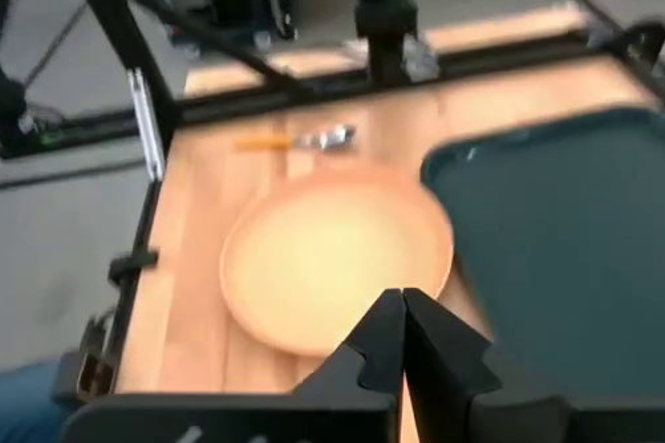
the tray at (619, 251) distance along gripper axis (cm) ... 31.6
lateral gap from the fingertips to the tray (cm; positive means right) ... +26.2
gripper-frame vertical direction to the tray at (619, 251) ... down
